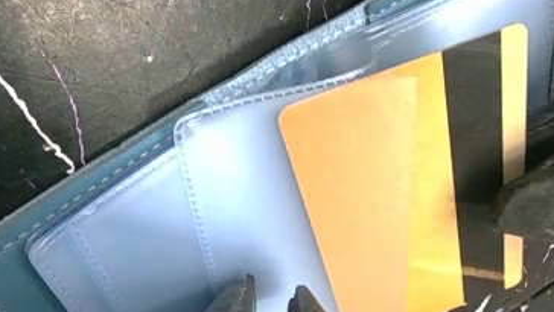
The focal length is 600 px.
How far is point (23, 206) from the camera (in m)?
0.109
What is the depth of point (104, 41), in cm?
10.4
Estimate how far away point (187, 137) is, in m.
0.115
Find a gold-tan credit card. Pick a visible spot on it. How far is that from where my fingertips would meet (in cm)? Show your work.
Where the fingertips would meet: pixel (268, 294), depth ≈ 14.9 cm
Gold-tan credit card: pixel (385, 207), depth ≈ 14.5 cm
Forward = object depth - fingertip depth = 14.5 - 14.9 = -0.4 cm
Right of the fingertips ≈ 2.9 cm
Down from the fingertips ≈ -2.2 cm
Distance = √(forward² + right² + down²) = √((-0.4)² + 2.9² + (-2.2)²) = 3.7 cm
